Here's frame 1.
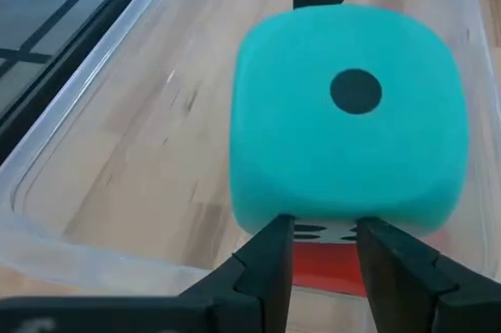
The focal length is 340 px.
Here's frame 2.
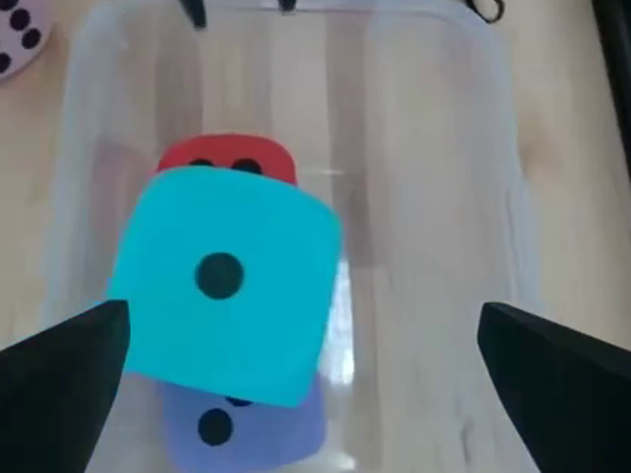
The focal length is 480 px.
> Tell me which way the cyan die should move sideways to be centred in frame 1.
left
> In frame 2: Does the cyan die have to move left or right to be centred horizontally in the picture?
right
